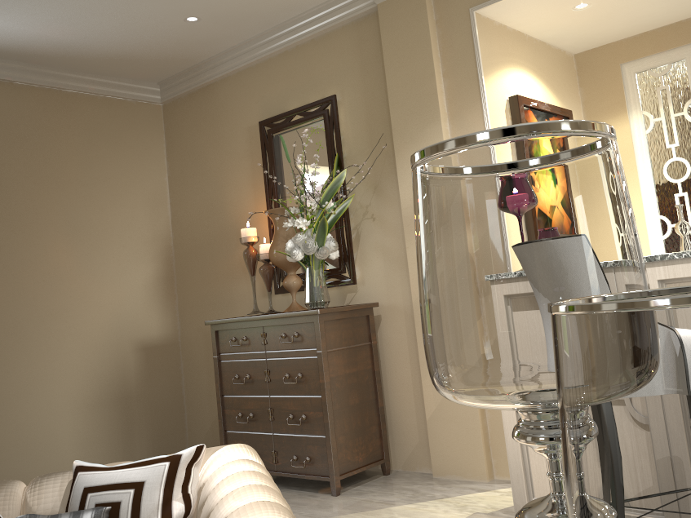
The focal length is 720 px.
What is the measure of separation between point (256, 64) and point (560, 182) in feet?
12.1

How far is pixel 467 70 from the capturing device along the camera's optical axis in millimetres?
3222

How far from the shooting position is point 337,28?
147 inches

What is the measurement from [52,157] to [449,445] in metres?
2.74

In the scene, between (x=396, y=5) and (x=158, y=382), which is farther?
(x=158, y=382)

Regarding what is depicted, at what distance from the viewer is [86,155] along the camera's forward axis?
4.35 meters

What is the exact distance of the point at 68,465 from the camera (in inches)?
161

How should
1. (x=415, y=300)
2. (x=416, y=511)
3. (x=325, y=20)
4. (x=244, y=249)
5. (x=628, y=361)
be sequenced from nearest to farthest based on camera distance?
(x=628, y=361)
(x=416, y=511)
(x=415, y=300)
(x=325, y=20)
(x=244, y=249)

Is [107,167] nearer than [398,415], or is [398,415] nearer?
[398,415]

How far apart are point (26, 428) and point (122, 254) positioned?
1.11 metres

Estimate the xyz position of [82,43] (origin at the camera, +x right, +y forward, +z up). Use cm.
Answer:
(-144, 390, 118)

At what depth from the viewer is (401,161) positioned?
11.2 ft

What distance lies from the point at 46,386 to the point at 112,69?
1.89m

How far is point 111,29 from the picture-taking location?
3.75 metres

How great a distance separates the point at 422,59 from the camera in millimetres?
3312

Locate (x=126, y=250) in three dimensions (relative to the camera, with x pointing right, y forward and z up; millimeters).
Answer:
(-1354, 4491, 58)

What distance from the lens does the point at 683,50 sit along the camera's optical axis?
3619mm

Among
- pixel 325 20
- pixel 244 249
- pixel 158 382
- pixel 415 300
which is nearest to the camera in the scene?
pixel 415 300

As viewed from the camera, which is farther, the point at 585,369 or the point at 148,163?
the point at 148,163

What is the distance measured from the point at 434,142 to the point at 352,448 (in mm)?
1439

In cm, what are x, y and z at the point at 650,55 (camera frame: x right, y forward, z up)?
(161, 372, 108)

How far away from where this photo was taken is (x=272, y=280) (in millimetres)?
3836

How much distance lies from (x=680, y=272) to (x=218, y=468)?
155 cm
